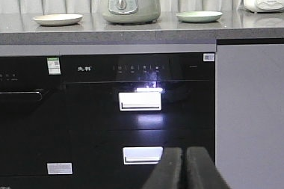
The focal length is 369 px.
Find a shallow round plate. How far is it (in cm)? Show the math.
Location: (57, 19)
Edge pixels: (33, 20), (80, 20)
Size in the image = 80 - 33 = 47 px
True size ≈ 18.4 cm
Distance from the camera = focal length × true size / size in the image = 369 × 18.4 / 47 = 144.5 cm
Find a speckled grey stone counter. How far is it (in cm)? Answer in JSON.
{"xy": [275, 25], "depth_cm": 138.3}
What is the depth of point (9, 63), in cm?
140.2
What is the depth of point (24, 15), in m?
1.886
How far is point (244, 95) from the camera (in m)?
1.429
